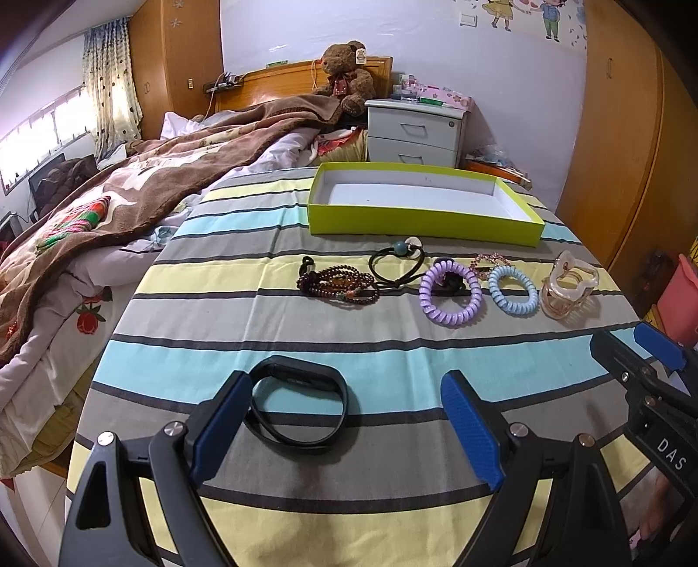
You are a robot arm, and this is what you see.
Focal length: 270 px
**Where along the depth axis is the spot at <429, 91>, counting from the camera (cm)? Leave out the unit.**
95.8

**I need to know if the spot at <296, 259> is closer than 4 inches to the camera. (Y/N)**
N

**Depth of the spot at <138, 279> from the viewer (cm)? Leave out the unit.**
41.2

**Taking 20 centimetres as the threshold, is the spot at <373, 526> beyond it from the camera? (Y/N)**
N

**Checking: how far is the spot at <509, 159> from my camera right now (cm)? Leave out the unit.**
109.6

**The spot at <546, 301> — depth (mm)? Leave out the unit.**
188

